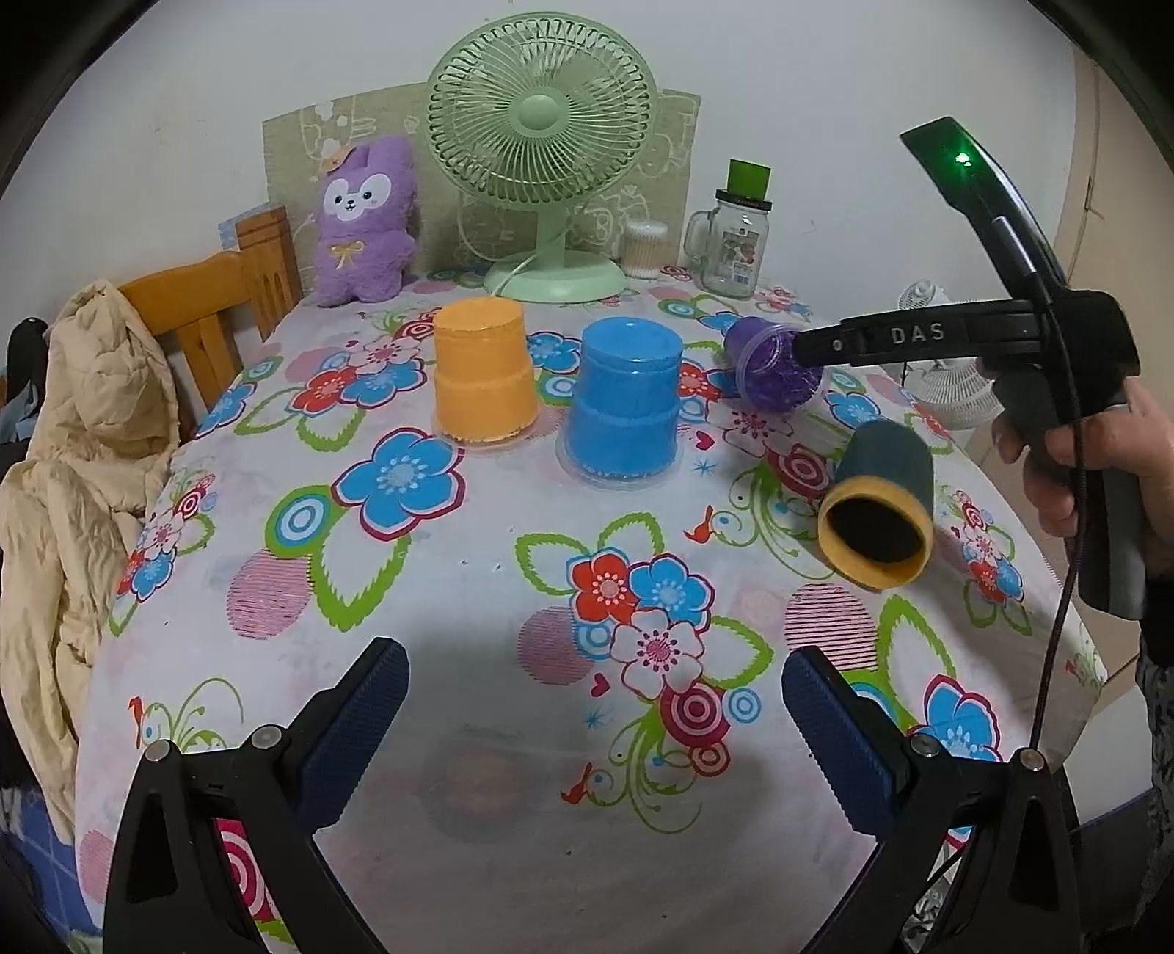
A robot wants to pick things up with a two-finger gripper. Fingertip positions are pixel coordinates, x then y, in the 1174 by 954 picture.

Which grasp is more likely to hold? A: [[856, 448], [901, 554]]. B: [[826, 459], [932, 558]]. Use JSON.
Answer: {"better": "B", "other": "too_narrow"}

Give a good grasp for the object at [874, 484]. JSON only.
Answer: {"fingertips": [[815, 459], [935, 532]]}

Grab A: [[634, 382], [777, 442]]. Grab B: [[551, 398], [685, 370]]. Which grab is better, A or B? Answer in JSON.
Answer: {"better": "B", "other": "finger_hits_object"}

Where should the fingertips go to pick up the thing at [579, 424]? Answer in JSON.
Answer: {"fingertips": [[558, 380], [695, 398]]}

